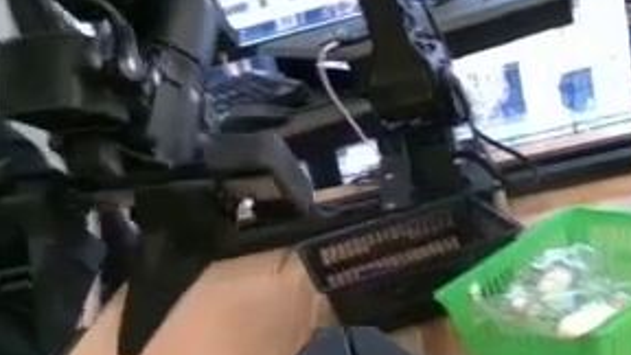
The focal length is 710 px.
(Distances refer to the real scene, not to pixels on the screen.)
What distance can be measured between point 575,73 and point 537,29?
2281mm

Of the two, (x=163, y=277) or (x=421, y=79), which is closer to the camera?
(x=163, y=277)

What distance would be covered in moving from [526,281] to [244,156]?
0.19 m

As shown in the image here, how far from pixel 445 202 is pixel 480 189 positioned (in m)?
0.12

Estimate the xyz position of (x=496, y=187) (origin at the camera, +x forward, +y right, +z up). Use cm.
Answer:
(73.2, 18.3, -1.1)

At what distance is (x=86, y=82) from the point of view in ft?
0.98

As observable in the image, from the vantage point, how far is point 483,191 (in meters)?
0.72

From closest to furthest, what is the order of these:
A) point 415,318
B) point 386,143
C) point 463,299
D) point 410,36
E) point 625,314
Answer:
point 625,314 < point 463,299 < point 415,318 < point 410,36 < point 386,143

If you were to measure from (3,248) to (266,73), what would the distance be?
0.73 metres

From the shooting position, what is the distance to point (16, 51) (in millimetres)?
307

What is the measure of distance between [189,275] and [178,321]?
0.34m

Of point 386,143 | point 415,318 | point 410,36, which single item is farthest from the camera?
point 386,143

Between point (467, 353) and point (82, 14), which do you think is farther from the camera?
point (467, 353)

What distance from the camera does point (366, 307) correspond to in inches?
20.97

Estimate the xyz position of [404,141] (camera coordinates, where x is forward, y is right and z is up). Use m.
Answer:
(0.745, 0.091, 0.036)

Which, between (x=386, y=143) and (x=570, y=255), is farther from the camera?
(x=386, y=143)

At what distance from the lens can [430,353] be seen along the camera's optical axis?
19.40 inches

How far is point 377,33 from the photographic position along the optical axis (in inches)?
26.28

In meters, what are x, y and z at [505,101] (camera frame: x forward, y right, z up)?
(3.432, 0.890, 0.349)

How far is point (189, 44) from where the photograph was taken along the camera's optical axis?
1.241 feet

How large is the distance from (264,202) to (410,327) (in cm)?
24.6

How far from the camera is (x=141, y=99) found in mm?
333

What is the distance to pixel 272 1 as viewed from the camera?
3465 mm
